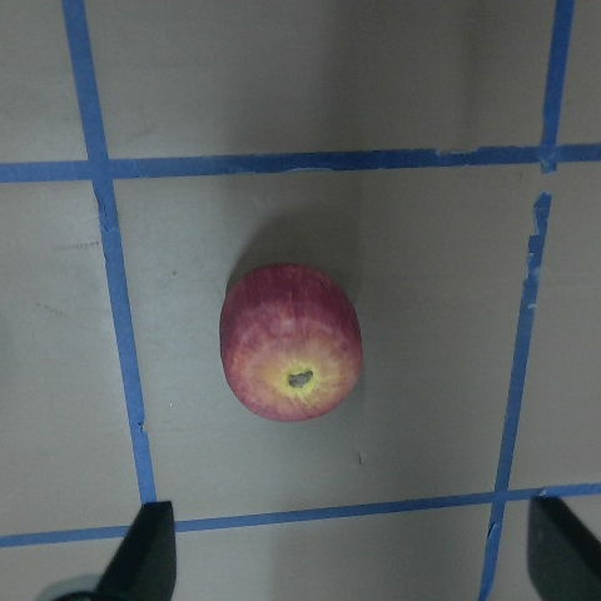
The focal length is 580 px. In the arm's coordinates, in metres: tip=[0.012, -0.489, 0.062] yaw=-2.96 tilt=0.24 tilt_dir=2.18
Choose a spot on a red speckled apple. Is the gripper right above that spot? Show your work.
Red speckled apple: at (292, 353)
Where the gripper would land: (308, 358)
Offset right in the image ≈ -0.008 m
Offset up in the image ≈ 0.003 m
Image right, in the arm's axes = (cos(yaw), sin(yaw)) = (cos(-2.96), sin(-2.96)) = (-0.984, -0.181)
Image up, in the arm's axes = (-sin(yaw), cos(yaw)) = (0.181, -0.984)
Move = offset right × image right + offset up × image up = -0.008 × (-0.984, -0.181) + 0.003 × (0.181, -0.984) = (0.008, -0.002) m
Goal = tip + move = (0.012, -0.489) + (0.008, -0.002) = (0.020, -0.491) m
Distance to move = √(0.008² + (-0.002)²) = 0.008 m
Lined up (within 0.02 m)? 0.008 < 0.02, so yes
